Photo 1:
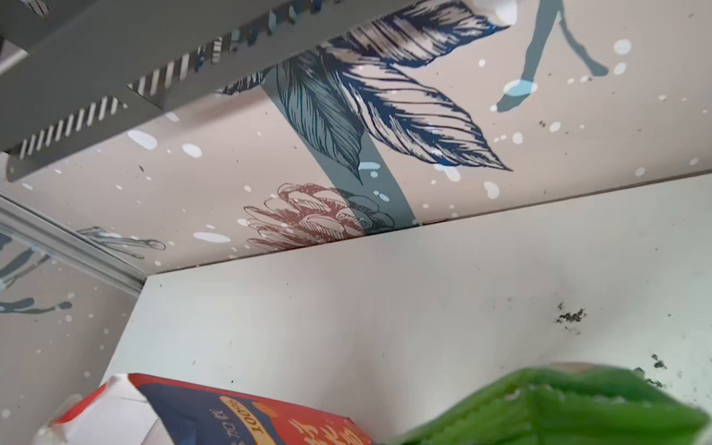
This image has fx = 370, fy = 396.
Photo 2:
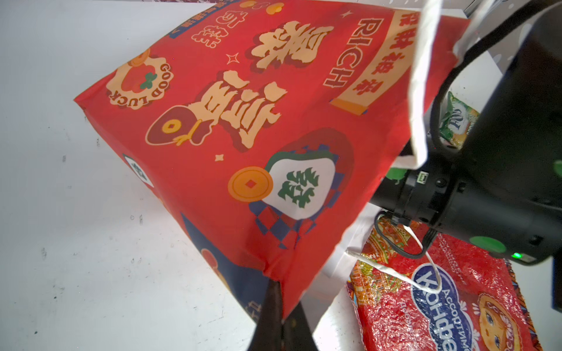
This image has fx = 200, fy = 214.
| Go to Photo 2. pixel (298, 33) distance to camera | 7 inches |
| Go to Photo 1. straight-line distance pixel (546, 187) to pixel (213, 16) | 16 inches |
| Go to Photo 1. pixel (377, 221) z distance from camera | 22 inches |
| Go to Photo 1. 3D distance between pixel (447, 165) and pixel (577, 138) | 6 inches |
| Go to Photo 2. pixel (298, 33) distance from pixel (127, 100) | 6 inches |
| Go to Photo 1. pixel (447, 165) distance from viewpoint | 18 inches |
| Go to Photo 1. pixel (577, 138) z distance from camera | 15 inches |
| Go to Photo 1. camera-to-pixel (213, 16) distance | 7 inches |
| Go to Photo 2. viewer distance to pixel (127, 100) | 7 inches |
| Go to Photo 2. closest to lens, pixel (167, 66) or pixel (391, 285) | Pixel (167, 66) |
